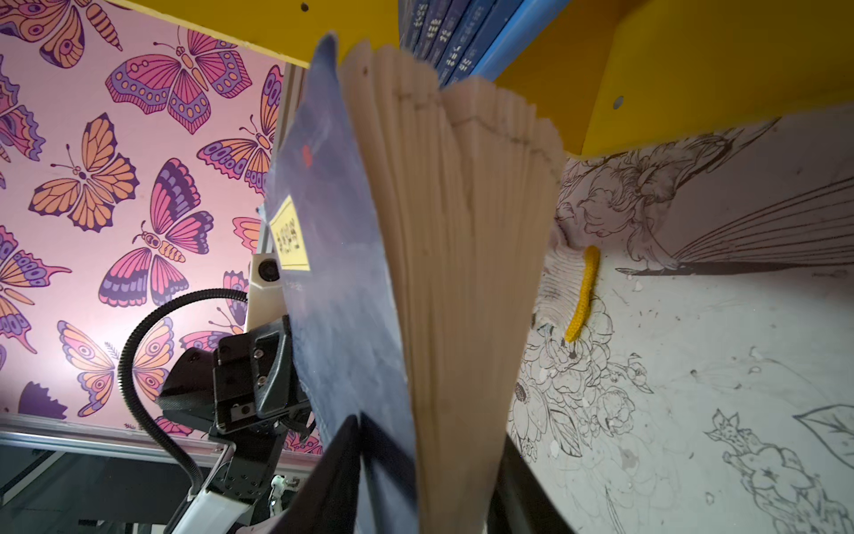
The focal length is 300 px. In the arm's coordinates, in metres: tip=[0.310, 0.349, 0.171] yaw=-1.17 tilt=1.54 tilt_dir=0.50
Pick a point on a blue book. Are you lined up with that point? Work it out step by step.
Blue book: pixel (485, 38)
Going straight down, the gripper lands at: (797, 498)
Gap right in the image ≈ 0.107 m (as if seen from straight overhead; perspective puts the point's pixel left of the landing spot)
Gap up in the image ≈ 0.145 m
Image right, in the arm's axes = (cos(yaw), sin(yaw)) = (cos(-1.17), sin(-1.17)) = (0.390, -0.921)
Image up, in the arm's axes = (-sin(yaw), cos(yaw)) = (0.921, 0.390)
Move = gap right × image right + gap up × image up = 0.107 × (0.390, -0.921) + 0.145 × (0.921, 0.390) = (0.175, -0.042) m
Target = tip + move = (0.310, 0.349) + (0.175, -0.042) = (0.485, 0.307) m
Distance to move = √(0.175² + (-0.042)²) = 0.180 m
Lined up (within 0.02 m)? 0.180 ≥ 0.02, so no
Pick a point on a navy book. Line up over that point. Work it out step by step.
Navy book: pixel (425, 38)
Going straight down, the gripper lands at: (797, 498)
Gap right in the image ≈ 0.099 m (as if seen from straight overhead; perspective puts the point's pixel left of the landing spot)
Gap up in the image ≈ 0.189 m
Image right, in the arm's axes = (cos(yaw), sin(yaw)) = (cos(-1.17), sin(-1.17)) = (0.390, -0.921)
Image up, in the arm's axes = (-sin(yaw), cos(yaw)) = (0.921, 0.390)
Move = gap right × image right + gap up × image up = 0.099 × (0.390, -0.921) + 0.189 × (0.921, 0.390) = (0.213, -0.017) m
Target = tip + move = (0.310, 0.349) + (0.213, -0.017) = (0.523, 0.332) m
Distance to move = √(0.213² + (-0.017)²) = 0.214 m
Lined up before moving (within 0.02 m)? 0.214 ≥ 0.02, so no
